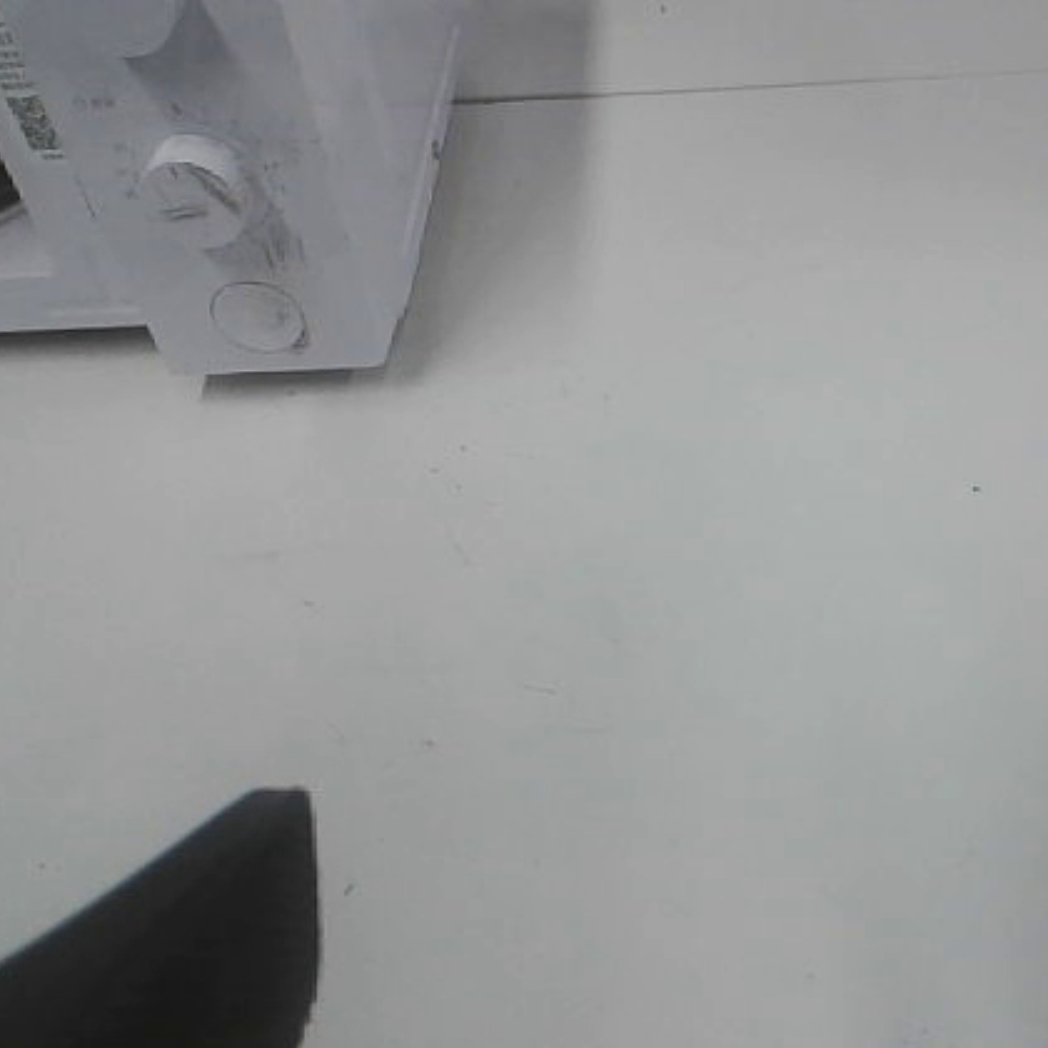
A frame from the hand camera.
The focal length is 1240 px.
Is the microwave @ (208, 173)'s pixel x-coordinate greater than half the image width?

No.

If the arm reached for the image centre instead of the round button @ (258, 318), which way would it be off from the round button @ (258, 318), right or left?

Right.

